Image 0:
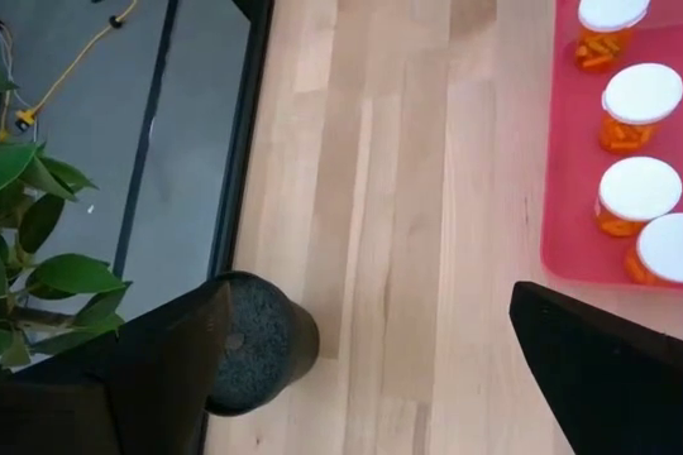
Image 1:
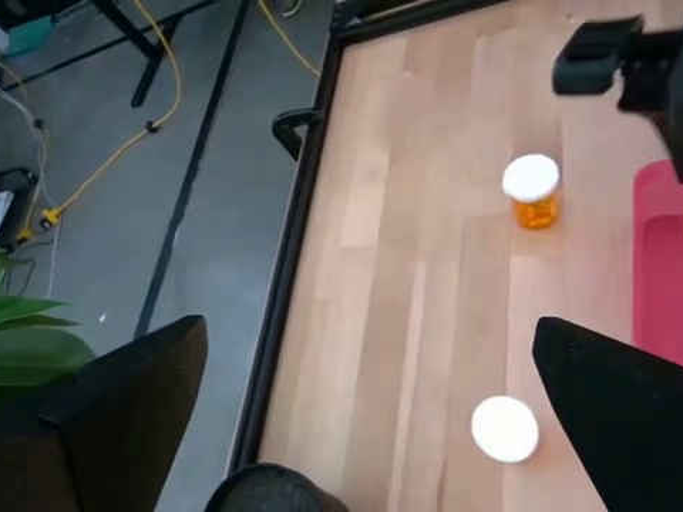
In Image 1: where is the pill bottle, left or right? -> right
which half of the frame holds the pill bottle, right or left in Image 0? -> right
